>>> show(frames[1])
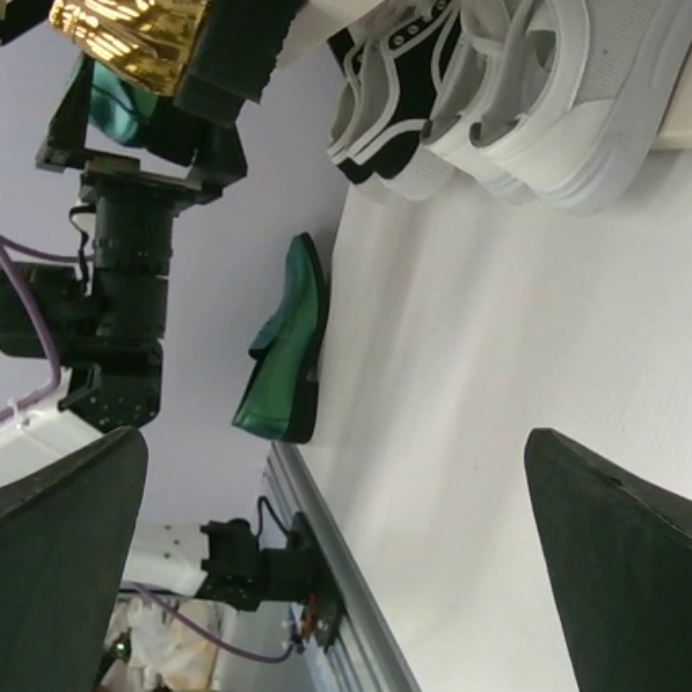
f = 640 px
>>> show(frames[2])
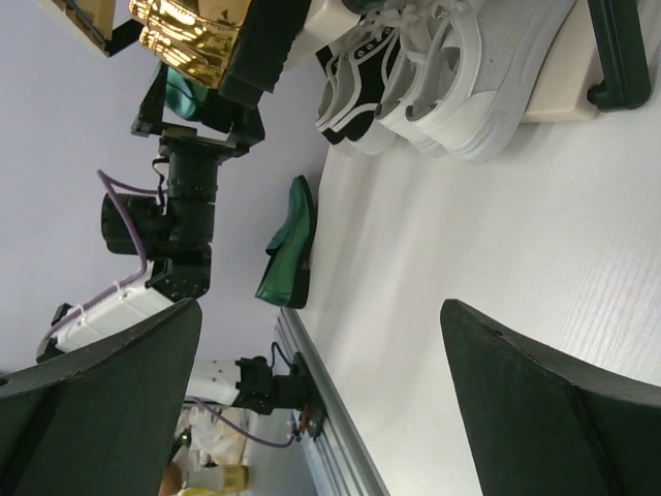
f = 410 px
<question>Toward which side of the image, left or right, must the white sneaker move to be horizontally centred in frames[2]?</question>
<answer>left</answer>
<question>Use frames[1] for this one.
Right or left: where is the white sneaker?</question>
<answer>right</answer>
